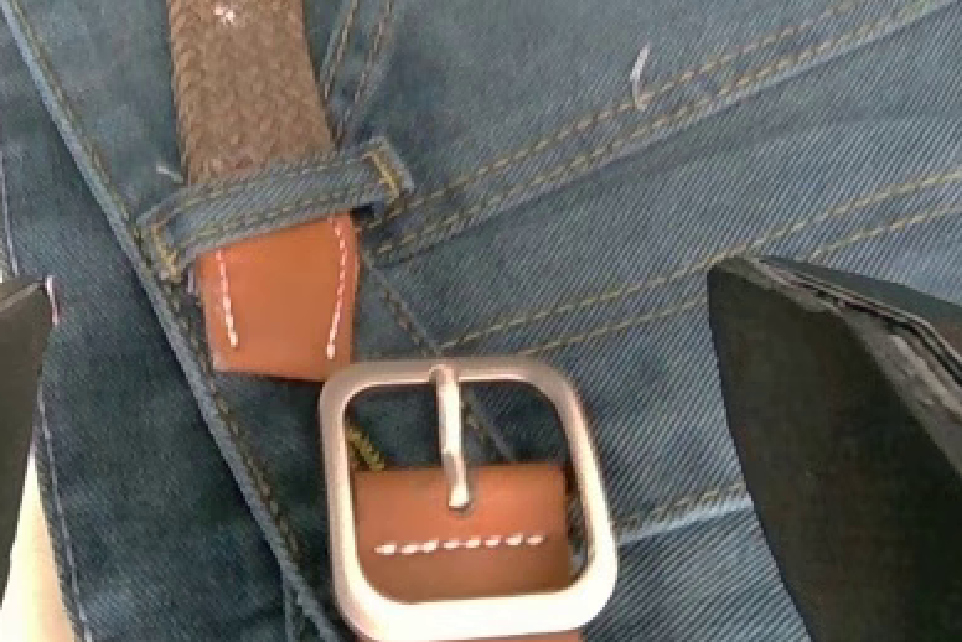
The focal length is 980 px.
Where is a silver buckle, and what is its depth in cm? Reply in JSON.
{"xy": [390, 620], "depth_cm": 10.8}
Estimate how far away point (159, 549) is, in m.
0.129
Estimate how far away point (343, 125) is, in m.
0.152
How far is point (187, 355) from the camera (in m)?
0.135
